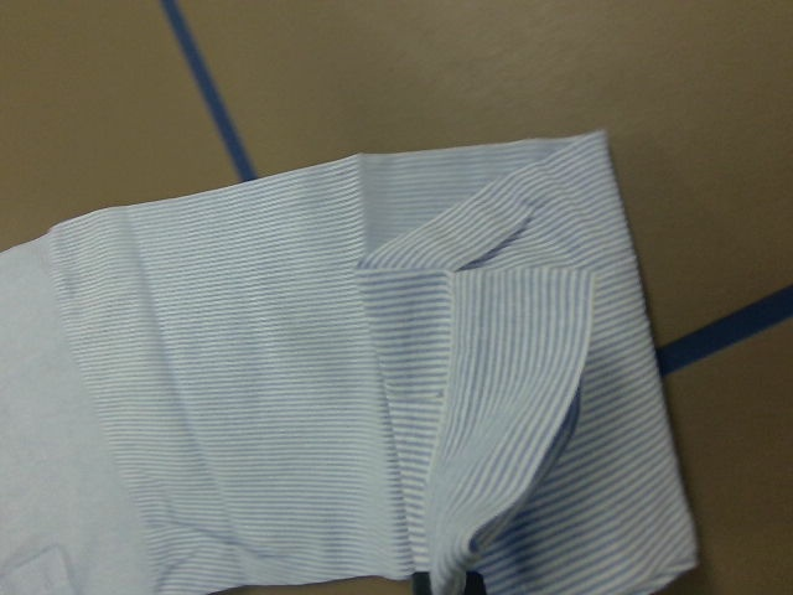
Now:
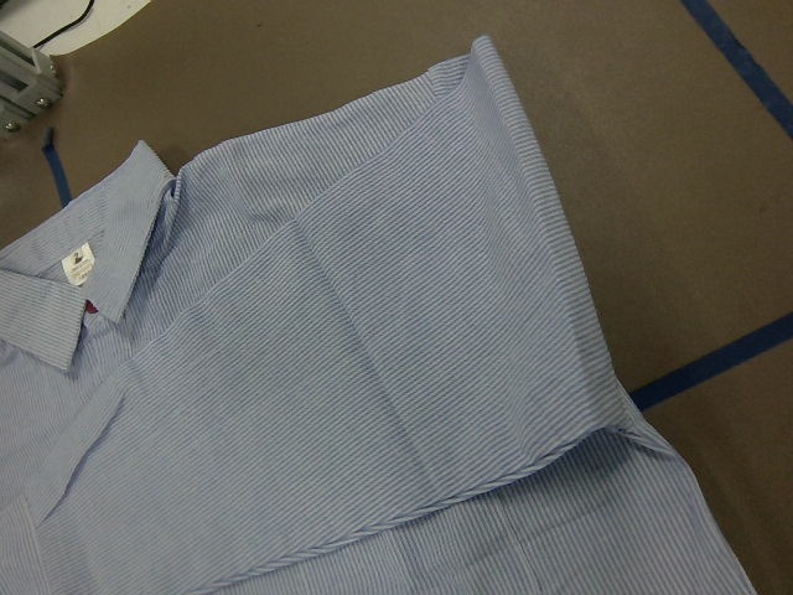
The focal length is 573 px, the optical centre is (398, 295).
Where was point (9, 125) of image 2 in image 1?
out of view
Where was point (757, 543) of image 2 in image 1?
out of view
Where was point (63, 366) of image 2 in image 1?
out of view
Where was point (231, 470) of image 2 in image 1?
out of view
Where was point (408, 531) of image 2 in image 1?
out of view
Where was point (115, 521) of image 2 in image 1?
out of view
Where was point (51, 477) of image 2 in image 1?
out of view
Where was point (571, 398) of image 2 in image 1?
out of view
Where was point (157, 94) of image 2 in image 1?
out of view
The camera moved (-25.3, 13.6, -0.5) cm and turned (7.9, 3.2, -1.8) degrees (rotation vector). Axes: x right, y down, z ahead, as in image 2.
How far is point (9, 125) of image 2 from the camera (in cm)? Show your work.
Same point in image 1: out of view, so can't triangulate
Depth by eye ≈ 42.7 cm
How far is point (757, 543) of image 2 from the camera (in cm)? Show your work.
Same point in image 1: out of view, so can't triangulate
Depth by eye ≈ 24.4 cm
